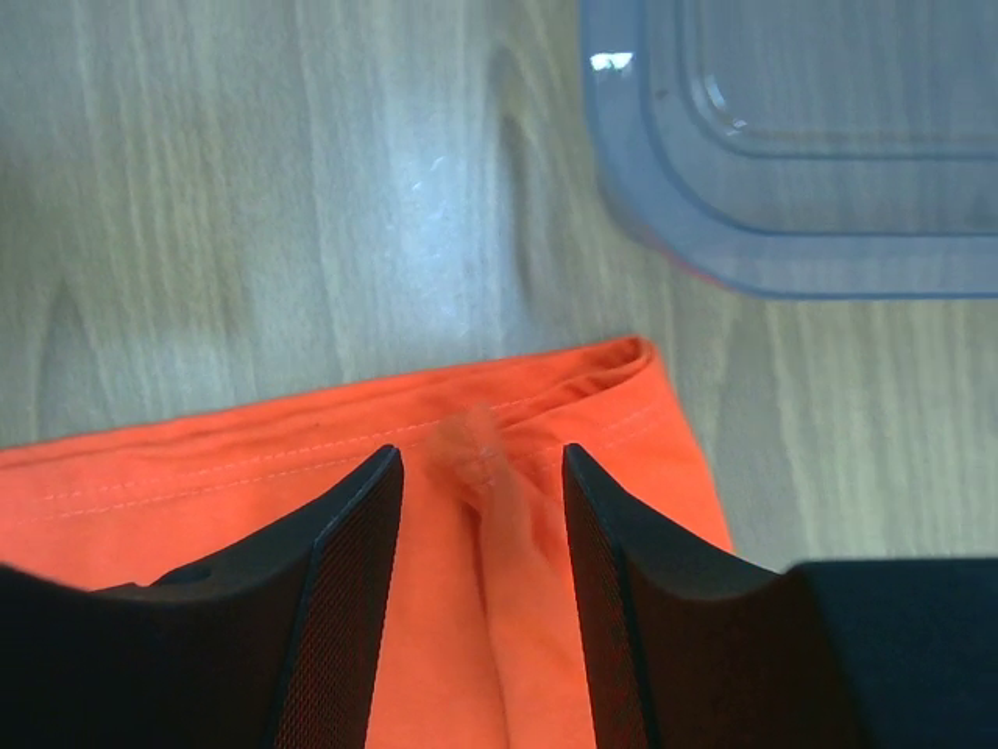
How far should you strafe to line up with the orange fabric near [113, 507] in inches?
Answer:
4.5 left
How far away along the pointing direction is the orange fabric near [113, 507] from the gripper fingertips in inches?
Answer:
0.4
